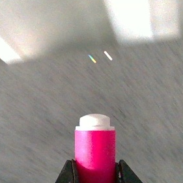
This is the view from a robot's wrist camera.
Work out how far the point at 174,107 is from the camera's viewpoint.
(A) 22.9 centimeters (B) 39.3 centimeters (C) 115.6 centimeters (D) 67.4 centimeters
A
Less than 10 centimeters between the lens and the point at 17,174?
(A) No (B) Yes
A
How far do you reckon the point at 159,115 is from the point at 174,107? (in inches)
0.6 inches
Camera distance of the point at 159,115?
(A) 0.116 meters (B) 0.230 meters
B
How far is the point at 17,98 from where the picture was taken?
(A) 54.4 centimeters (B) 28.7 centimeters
B
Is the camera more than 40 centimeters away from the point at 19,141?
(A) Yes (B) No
B
